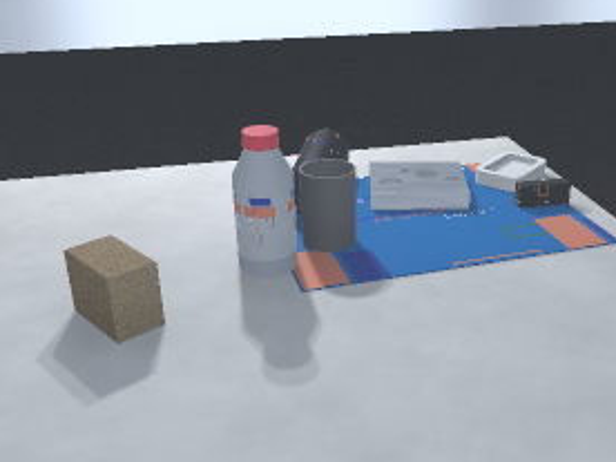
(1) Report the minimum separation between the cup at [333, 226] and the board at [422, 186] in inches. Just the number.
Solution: 2.3
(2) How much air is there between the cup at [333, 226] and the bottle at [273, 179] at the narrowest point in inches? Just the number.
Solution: 0.7
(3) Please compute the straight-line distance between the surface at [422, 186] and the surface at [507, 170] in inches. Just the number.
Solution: 5.0
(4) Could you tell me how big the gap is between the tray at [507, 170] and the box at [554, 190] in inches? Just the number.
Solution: 1.2
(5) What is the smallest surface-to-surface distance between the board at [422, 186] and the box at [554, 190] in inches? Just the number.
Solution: 2.0
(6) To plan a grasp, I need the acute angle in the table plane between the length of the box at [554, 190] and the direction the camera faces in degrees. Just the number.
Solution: 83
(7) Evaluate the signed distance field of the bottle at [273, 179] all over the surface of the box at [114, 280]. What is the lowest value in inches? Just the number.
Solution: 3.7
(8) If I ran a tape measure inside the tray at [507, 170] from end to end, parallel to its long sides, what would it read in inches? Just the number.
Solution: 2.5
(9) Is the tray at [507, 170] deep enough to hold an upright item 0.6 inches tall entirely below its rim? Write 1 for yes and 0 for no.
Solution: 0
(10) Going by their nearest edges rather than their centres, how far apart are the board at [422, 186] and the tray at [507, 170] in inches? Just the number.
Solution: 0.7
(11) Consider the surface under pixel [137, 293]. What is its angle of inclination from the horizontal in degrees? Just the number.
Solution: 90
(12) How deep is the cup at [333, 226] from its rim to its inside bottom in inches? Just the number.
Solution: 2.7
